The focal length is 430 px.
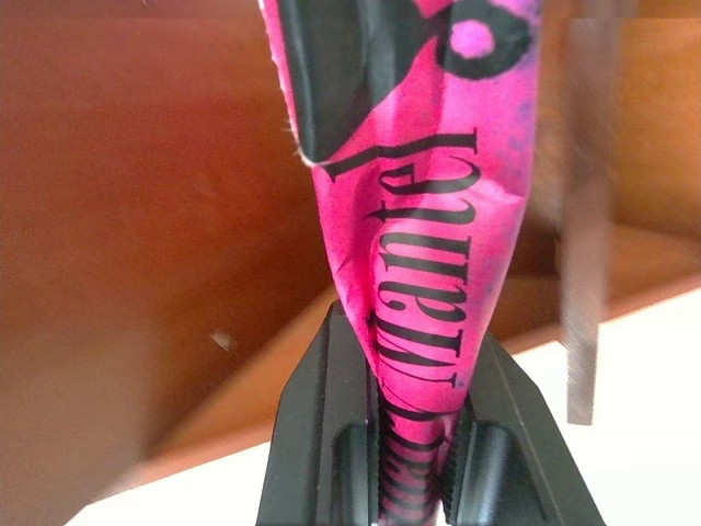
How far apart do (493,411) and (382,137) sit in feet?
0.140

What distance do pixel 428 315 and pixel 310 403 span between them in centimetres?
2.4

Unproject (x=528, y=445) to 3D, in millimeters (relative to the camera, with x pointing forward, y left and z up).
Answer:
(60, -25, -26)

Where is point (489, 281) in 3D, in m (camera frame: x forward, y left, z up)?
(0.056, -0.018, -0.002)

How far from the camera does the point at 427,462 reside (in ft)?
0.226

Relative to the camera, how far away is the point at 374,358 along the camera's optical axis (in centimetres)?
6.4

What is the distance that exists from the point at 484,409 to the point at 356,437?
19 mm

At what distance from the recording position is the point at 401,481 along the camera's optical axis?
7.2 centimetres

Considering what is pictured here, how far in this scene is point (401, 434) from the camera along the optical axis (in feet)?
0.218

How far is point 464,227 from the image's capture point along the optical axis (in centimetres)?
5.4

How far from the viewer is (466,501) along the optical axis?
69 mm

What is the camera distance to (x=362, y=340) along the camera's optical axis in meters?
0.064

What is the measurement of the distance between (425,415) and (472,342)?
14mm

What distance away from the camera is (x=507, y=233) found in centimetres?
5.5

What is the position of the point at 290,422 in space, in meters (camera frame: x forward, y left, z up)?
(0.064, 0.009, -0.023)

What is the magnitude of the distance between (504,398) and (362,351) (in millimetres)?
23

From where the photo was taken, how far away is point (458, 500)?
70mm

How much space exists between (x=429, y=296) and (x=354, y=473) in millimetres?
30
